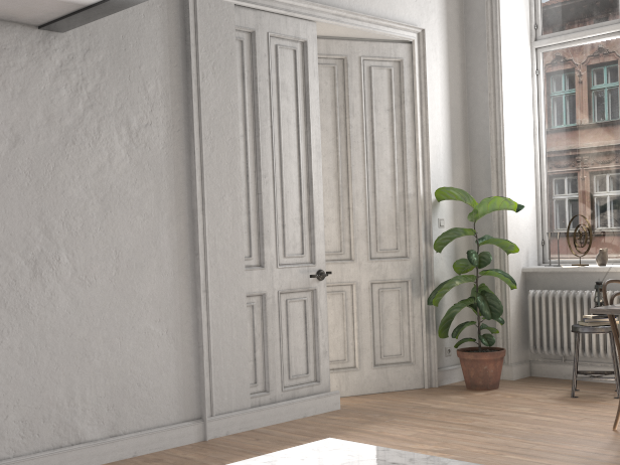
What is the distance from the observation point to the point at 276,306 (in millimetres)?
6134

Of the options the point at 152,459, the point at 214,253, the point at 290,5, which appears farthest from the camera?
the point at 290,5

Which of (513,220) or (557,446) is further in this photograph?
(513,220)

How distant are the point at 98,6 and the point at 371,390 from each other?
3.80 metres

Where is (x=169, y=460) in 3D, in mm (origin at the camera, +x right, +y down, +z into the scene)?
(-809, 1314, 5117)

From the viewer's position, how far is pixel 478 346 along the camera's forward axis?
713 centimetres

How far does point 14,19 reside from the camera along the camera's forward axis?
15.7ft

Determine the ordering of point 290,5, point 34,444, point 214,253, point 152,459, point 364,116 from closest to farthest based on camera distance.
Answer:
1. point 34,444
2. point 152,459
3. point 214,253
4. point 290,5
5. point 364,116

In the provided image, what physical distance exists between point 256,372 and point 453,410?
1.43 m

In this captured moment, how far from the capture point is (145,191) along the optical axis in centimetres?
540

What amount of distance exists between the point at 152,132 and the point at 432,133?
2765 millimetres

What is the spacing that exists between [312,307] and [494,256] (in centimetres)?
194

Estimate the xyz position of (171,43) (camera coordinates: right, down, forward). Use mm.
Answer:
(-855, -1166, 5582)

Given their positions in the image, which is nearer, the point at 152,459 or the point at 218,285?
the point at 152,459

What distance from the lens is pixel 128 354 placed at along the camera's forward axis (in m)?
5.27

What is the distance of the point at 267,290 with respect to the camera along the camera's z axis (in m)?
6.08

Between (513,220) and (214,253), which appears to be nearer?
(214,253)

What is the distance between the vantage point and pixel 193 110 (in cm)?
562

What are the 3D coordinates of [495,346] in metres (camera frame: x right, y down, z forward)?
(1.59, 0.98, 7.57)

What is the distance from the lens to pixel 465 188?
7.69 m

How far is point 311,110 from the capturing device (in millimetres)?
6445

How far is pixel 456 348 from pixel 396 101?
2140 millimetres

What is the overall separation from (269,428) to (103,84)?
96.3 inches
